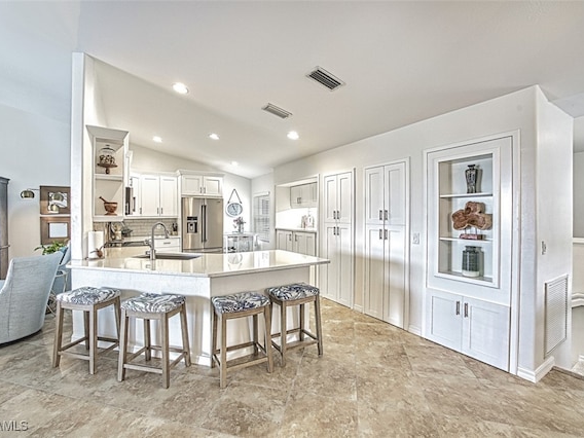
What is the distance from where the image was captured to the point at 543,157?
2.47m

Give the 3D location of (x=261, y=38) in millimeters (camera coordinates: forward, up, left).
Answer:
(2229, 1379, 234)

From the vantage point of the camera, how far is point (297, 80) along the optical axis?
274cm

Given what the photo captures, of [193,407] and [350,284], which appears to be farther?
[350,284]

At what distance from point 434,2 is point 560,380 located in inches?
119

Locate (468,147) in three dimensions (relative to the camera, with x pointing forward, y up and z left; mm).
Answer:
(2831, 683, -1680)

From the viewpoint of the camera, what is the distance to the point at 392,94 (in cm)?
278

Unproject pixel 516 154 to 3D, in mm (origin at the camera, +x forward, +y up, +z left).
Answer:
(2491, 539, -1877)

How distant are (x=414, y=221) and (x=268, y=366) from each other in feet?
7.19

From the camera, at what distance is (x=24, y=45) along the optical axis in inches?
111

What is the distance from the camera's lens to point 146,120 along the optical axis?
452cm

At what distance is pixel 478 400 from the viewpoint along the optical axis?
84.6 inches

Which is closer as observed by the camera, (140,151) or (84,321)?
(84,321)

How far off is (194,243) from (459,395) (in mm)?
5190

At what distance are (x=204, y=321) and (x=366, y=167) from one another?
2791 mm

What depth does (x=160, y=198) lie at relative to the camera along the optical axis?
618 cm

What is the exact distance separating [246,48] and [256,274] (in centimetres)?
194

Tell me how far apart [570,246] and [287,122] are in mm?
3289

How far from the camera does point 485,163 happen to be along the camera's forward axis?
2.93 m

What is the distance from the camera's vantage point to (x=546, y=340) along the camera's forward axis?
8.45 ft

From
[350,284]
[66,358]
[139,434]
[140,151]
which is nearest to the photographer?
[139,434]

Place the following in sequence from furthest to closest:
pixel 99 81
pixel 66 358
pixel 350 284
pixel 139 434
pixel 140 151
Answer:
pixel 140 151, pixel 350 284, pixel 99 81, pixel 66 358, pixel 139 434

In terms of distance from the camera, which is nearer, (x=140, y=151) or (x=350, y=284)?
(x=350, y=284)
